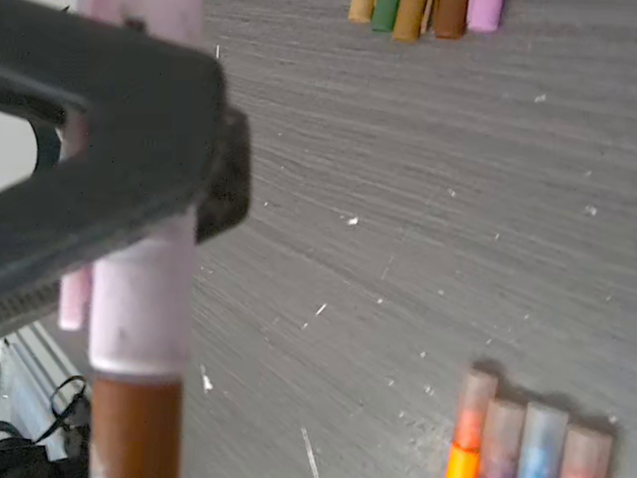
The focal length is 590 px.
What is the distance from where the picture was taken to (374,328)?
1.221ft

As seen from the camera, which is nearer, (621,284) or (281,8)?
(621,284)

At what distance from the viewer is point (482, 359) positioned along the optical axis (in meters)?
0.334

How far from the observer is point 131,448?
6.9 cm

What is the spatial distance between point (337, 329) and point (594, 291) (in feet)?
0.453

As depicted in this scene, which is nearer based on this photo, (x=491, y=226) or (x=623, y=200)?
(x=623, y=200)

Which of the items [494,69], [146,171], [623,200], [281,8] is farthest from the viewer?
[281,8]

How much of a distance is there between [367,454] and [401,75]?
0.684 feet

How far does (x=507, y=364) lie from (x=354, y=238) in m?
0.103

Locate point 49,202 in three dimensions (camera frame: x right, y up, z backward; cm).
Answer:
(-3.0, 0.4, -6.0)

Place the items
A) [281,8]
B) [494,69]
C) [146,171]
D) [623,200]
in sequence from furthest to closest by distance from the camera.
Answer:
1. [281,8]
2. [494,69]
3. [623,200]
4. [146,171]

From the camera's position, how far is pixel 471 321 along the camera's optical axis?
0.338 metres

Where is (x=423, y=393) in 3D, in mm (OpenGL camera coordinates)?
(51, -78, -353)

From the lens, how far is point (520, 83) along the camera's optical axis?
32.3 cm

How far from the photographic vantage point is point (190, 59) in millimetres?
65

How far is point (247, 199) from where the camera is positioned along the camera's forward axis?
0.084 metres

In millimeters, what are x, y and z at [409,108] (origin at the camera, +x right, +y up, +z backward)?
(46, 69, -358)

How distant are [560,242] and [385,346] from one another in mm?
106

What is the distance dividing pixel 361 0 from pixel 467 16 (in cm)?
6.2

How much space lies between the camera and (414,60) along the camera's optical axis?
1.169 feet

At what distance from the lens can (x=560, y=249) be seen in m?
0.313

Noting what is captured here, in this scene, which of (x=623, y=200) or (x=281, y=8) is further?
(x=281, y=8)

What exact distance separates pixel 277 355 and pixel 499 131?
7.59 inches
